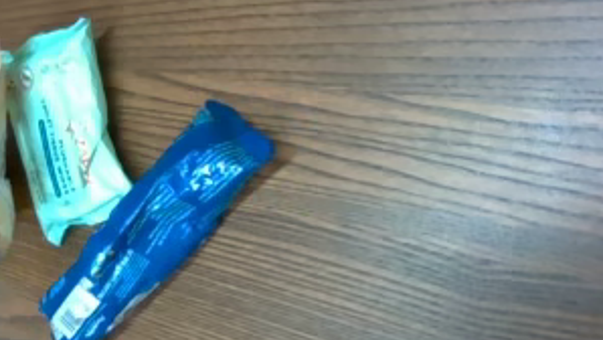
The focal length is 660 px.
Depth estimate for the spot at pixel (5, 53), please. [centimetres] Round it.
Answer:
39 centimetres
Depth estimate for the spot at pixel (440, 86), please. [centimetres] Round it.
Answer:
34 centimetres
Depth estimate for the spot at pixel (456, 152), please. [centimetres] Round it.
Answer:
34 centimetres
Depth estimate for the spot at pixel (452, 268), please. [centimetres] Round it.
Answer:
33 centimetres
Depth estimate for the spot at pixel (35, 138), please. [centimetres] Round it.
Answer:
39 centimetres
Depth estimate for the spot at pixel (116, 298), please. [centimetres] Round it.
Answer:
36 centimetres
Guess how far the spot at pixel (102, 221) is from the lens. [centimetres] Round it.
Answer:
40 centimetres
